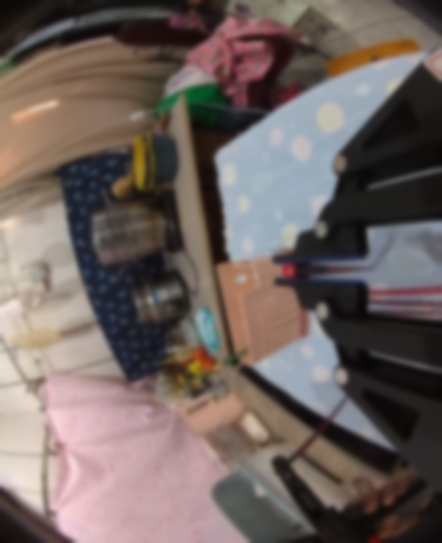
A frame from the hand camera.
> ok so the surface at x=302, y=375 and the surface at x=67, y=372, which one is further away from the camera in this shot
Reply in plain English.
The surface at x=67, y=372 is further.
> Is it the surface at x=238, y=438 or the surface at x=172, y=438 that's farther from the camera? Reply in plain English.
I think the surface at x=172, y=438.
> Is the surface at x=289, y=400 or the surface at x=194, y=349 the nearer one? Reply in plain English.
The closer one is the surface at x=289, y=400.
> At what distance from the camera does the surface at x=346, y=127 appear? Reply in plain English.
8.6 in, roughly.
